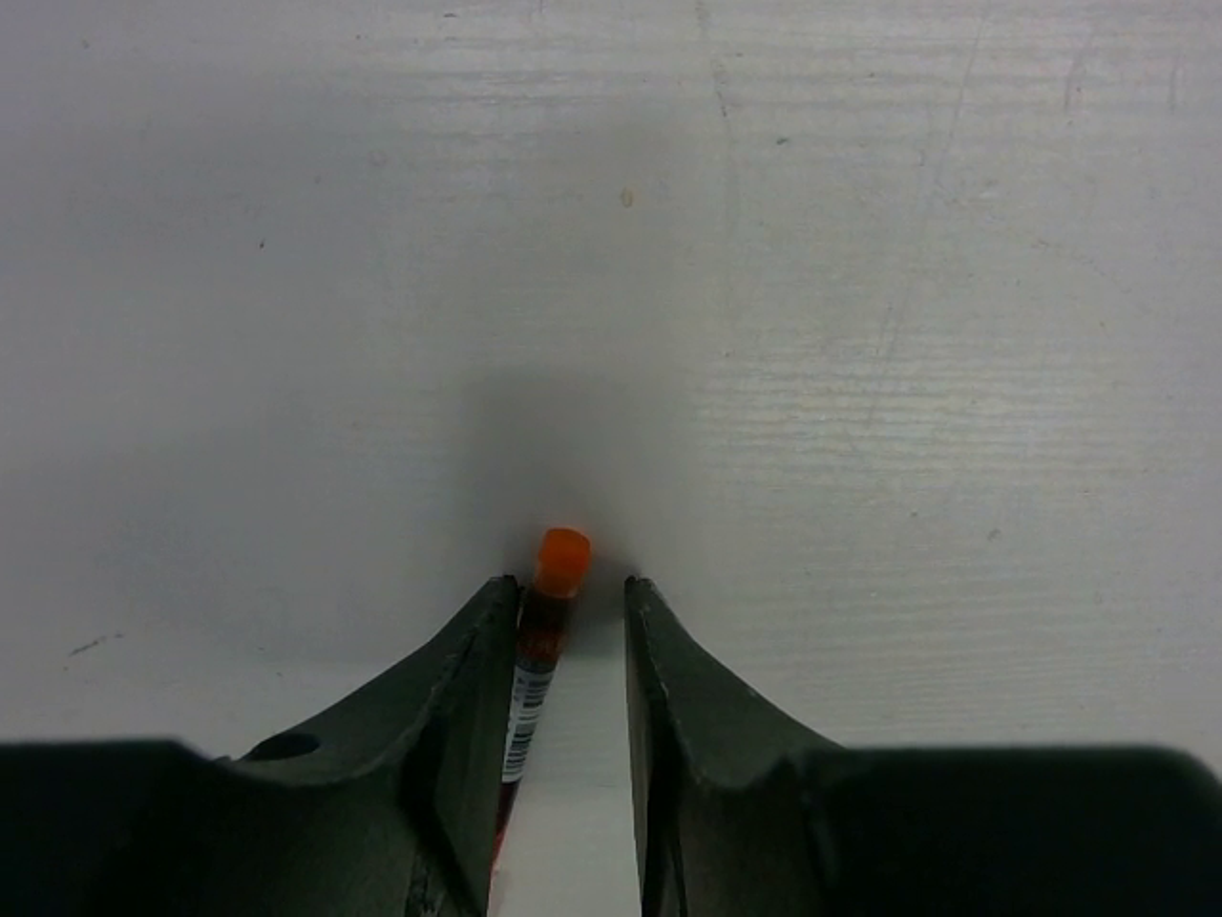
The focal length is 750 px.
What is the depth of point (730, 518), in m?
0.143
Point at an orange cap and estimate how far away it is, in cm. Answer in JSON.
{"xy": [566, 553], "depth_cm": 14.2}
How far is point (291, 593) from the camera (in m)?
0.149
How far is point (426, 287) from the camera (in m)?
0.126
